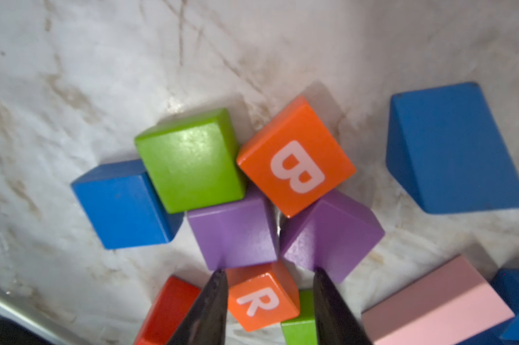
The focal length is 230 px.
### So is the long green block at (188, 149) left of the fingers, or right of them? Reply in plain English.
To grasp the long green block at (188, 149), the jaws have to slide left.

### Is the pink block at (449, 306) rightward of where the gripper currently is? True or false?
True.

